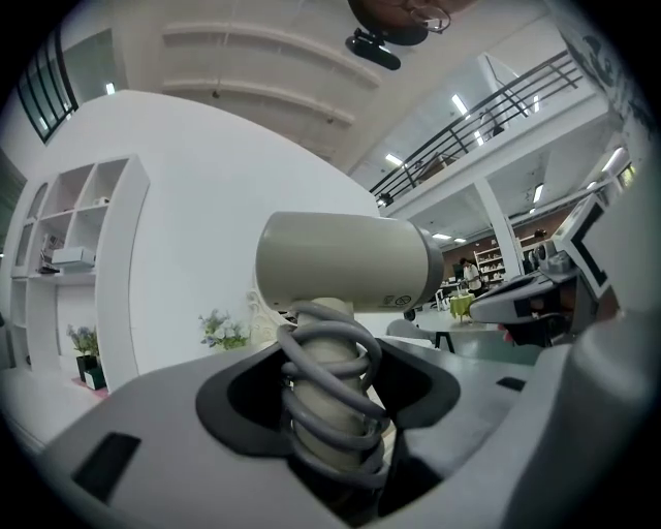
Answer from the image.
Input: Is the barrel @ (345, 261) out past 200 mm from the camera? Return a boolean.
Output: false
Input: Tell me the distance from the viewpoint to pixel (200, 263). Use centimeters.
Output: Estimated at 64.2 cm.
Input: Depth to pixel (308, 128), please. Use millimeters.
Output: Its depth is about 3942 mm.
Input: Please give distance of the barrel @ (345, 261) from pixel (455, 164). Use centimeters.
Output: About 324.7 cm.
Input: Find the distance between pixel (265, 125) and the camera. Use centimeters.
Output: It's about 355.0 cm away.
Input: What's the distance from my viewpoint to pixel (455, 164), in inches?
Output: 75.9 in or so.
